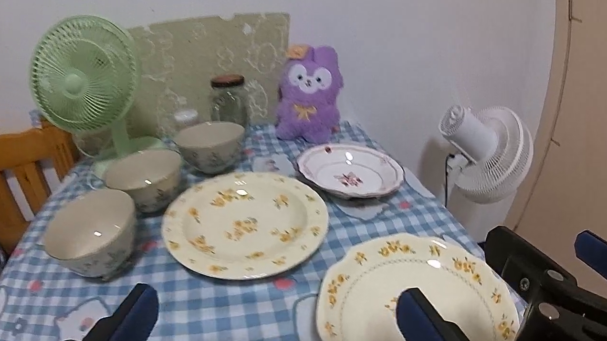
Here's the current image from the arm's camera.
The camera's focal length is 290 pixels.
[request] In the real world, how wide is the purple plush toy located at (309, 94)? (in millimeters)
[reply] Approximately 129 mm.
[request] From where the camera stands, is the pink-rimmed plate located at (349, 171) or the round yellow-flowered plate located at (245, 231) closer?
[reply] The round yellow-flowered plate.
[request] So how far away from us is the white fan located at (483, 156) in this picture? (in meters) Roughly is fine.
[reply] Approximately 0.63 m.
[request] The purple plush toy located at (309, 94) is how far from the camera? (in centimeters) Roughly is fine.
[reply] Approximately 57 cm.
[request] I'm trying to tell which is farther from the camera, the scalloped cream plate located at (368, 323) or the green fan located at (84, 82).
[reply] The green fan.
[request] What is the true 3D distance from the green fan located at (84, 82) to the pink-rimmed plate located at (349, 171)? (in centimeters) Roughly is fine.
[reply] Approximately 47 cm.
